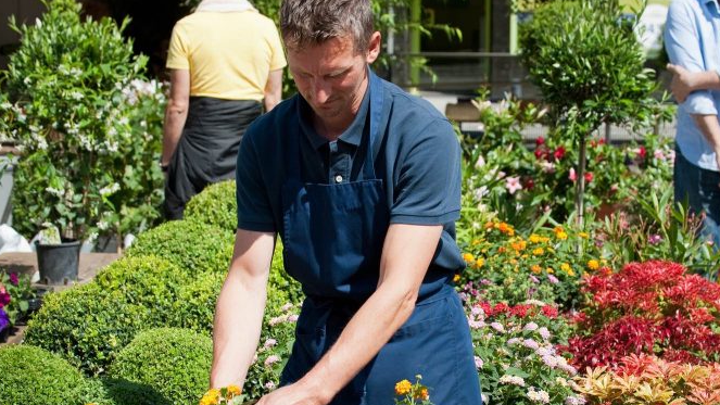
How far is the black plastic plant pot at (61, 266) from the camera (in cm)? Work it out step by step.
Edge pixels: (37, 262), (79, 262)
Physical span ~ 22.1 cm
Span in pixels = 79 - 37 = 42 px
Focal length ~ 1260 px
Distance = focal length * physical span / span in pixels = 1260 * 22.1 / 42 = 663.0 cm
